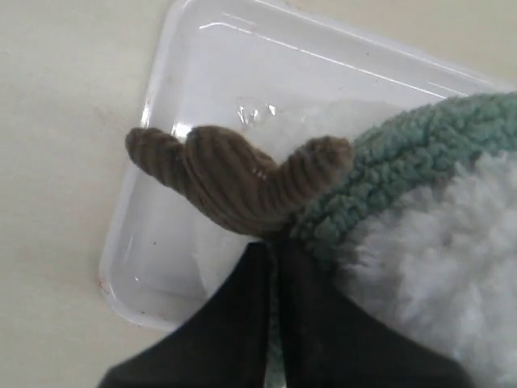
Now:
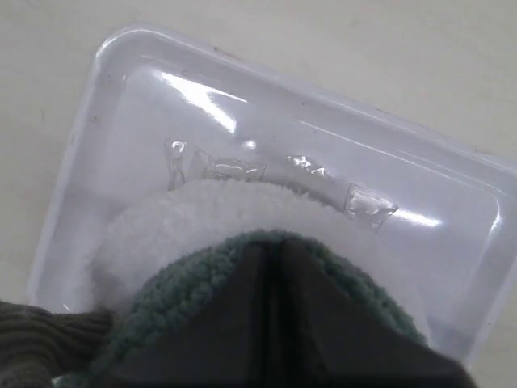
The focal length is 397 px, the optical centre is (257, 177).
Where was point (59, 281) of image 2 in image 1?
[138, 295]
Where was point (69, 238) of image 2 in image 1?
[145, 247]
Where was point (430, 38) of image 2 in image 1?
[456, 11]
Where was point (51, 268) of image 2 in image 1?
[128, 282]
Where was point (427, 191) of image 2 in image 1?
hidden
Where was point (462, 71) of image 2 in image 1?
[485, 37]
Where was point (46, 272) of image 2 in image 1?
[123, 288]
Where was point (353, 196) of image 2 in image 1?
hidden
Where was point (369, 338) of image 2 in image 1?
on the gripper
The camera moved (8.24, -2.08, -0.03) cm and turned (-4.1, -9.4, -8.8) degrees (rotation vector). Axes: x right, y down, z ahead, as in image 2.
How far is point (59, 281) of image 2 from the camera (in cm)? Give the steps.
In image 1: (138, 295)
Lens distortion: small
Corrected for the turn = (138, 295) rotated by (4.1, 9.4, 8.8) degrees = (194, 247)
Parallax in x = 194 - 59 = 135 px
Pixels from centre = 194 - 257 = -63 px
Depth = (focal length × move right - pixels from centre × move ahead) / parallax = (397 × 8.24 - (-63) × (-0.03)) / 135 = (3271.28 - 1.89) / 135 = 3269.39 / 135 = 24.2 cm
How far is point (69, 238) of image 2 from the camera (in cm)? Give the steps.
In image 1: (145, 247)
Lens distortion: small
Corrected for the turn = (145, 247) rotated by (4.1, 9.4, 8.8) degrees = (206, 204)
Parallax in x = 206 - 69 = 137 px
Pixels from centre = 206 - 257 = -51 px
Depth = (focal length × move right - pixels from centre × move ahead) / parallax = (397 × 8.24 - (-51) × (-0.03)) / 137 = (3271.28 - 1.53) / 137 = 3269.75 / 137 = 23.9 cm
